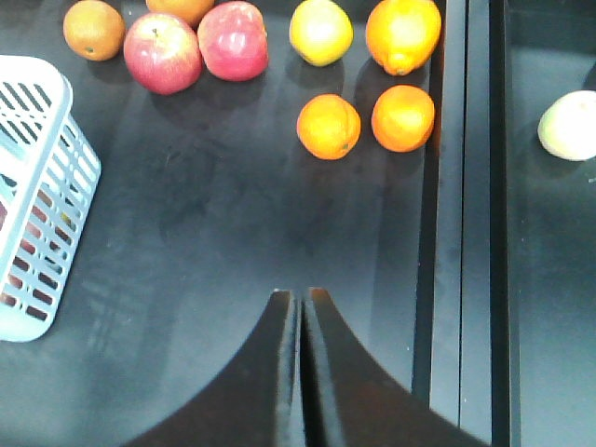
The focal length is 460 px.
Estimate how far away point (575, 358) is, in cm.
46.2
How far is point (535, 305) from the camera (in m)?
0.486
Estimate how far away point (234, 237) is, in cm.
52.8
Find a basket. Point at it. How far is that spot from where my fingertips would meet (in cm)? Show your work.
Where the fingertips would meet: at (299, 324), depth ≈ 12.0 cm
Basket: at (50, 168), depth ≈ 45.6 cm
Ahead = object depth − fingertip depth = 45.6 − 12.0 = 33.6 cm
Right of the fingertips ≈ -24.3 cm
Down from the fingertips ≈ -7.0 cm
Straight-line distance = √(ahead² + right² + down²) = √(33.6² + (-24.3)² + (-7.0)²) = 42.1 cm
